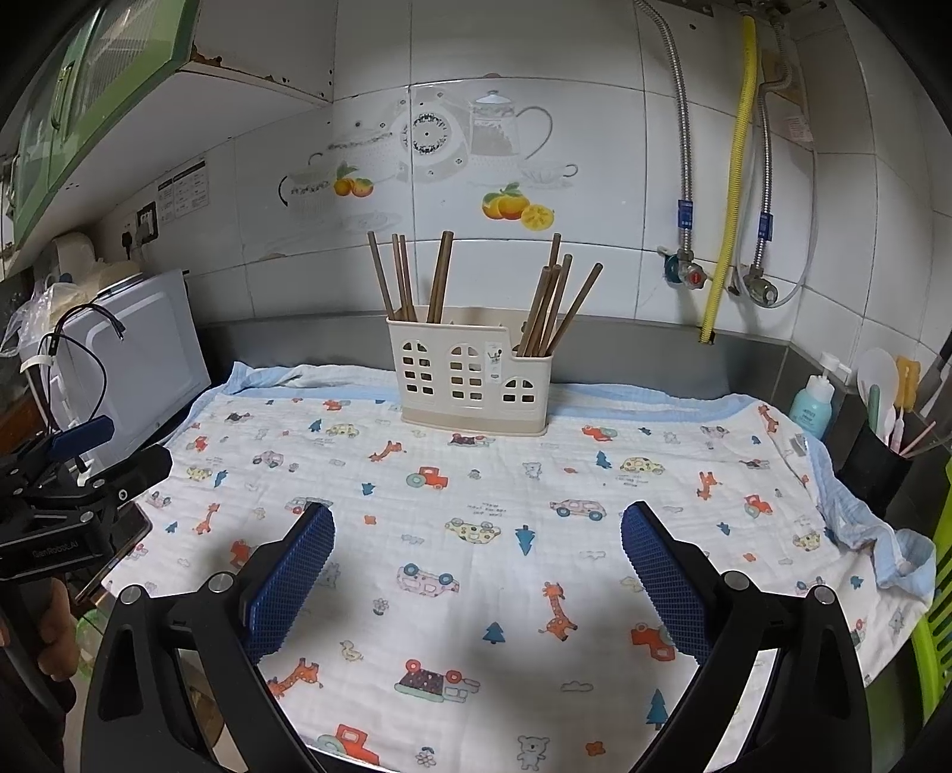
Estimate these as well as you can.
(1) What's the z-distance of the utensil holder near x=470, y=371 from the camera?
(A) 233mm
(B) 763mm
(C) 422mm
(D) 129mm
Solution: (C) 422mm
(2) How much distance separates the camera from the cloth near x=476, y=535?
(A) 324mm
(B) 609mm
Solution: (A) 324mm
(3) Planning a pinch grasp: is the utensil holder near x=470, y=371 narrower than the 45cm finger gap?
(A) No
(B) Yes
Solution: (B) Yes
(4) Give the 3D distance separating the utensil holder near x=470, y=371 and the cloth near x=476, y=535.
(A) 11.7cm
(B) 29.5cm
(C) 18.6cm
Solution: (C) 18.6cm
